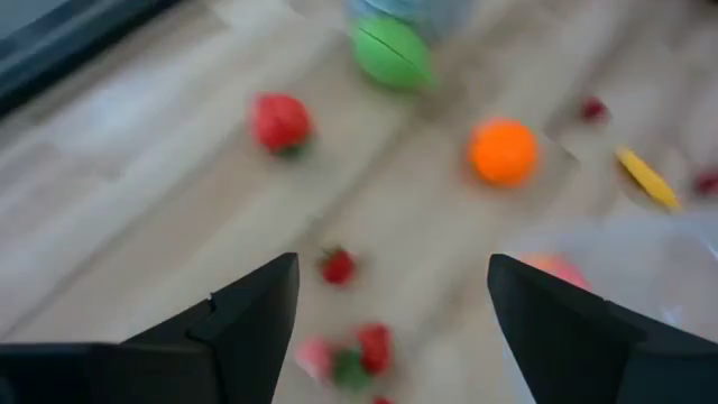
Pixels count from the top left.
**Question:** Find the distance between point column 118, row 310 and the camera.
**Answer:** 24.8 centimeters, roughly.

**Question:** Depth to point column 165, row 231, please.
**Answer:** About 26.8 centimeters.

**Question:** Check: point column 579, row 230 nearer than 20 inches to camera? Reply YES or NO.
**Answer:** YES

